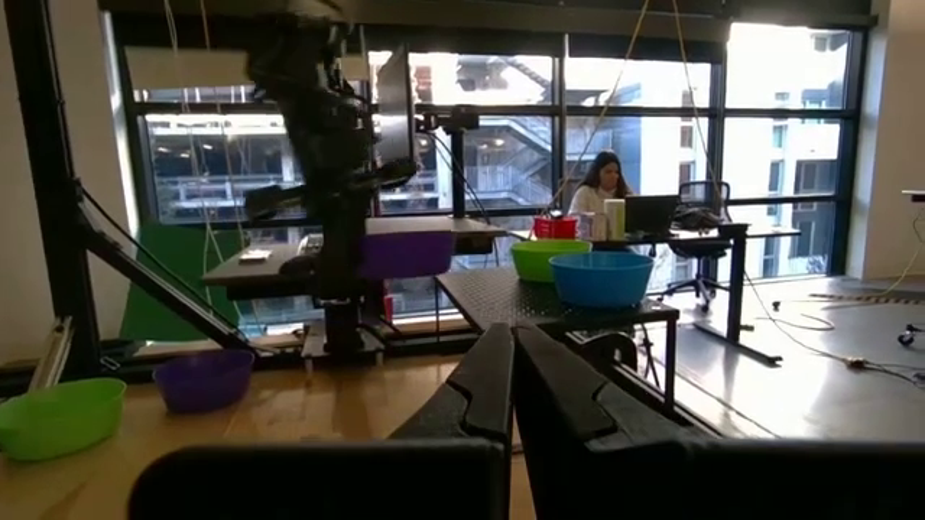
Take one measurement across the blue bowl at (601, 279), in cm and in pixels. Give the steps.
Physical size ≈ 10.0 cm
Edge pixels: (554, 280), (648, 280)
Size in pixels = 648 − 554 = 94 px
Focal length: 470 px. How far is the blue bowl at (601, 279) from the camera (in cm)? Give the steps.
Distance from the camera = focal length × physical size / size in pixels = 470 × 10.0 / 94 = 50.0 cm
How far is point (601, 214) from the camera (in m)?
2.511
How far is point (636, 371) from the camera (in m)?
0.687
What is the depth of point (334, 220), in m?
0.493
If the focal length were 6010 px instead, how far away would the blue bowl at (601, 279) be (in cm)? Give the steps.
Distance from the camera = focal length × physical size / size in pixels = 6010 × 10.0 / 94 = 639.4 cm
